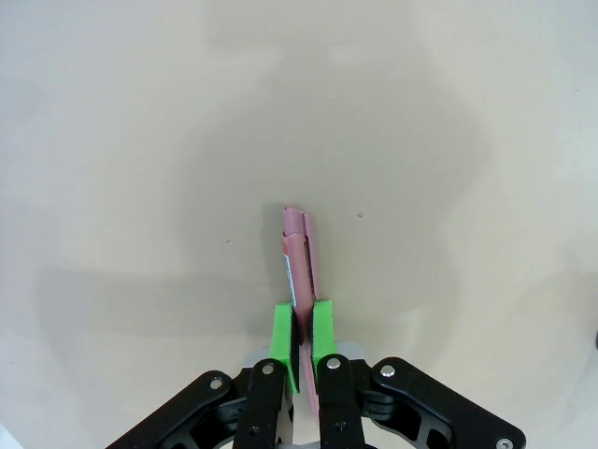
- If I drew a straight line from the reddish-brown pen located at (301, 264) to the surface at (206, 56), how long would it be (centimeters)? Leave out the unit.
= 9.1
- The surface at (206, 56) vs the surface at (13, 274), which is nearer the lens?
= surface at (206, 56)
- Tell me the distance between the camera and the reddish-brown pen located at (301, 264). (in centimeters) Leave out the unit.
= 13.8
